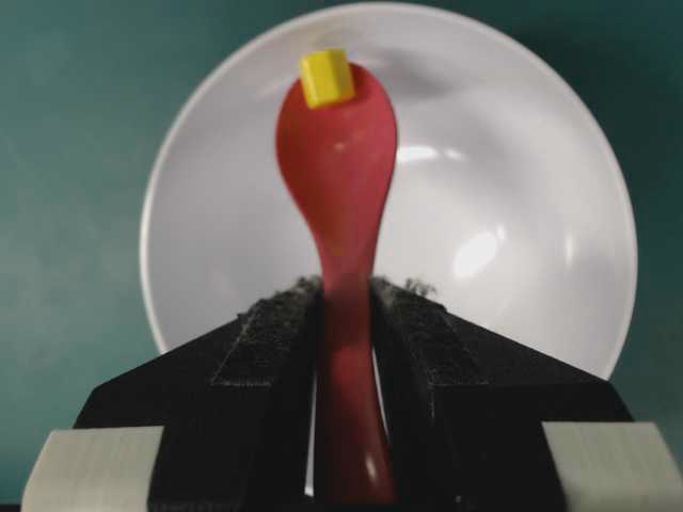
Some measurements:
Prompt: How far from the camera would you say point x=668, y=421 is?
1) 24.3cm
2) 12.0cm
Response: 1) 24.3cm

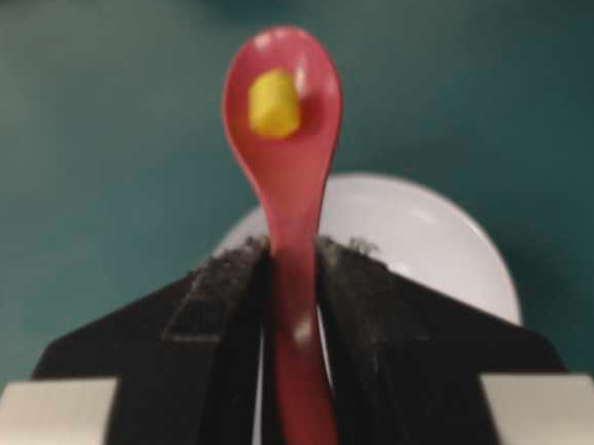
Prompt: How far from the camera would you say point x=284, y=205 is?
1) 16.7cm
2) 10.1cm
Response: 1) 16.7cm

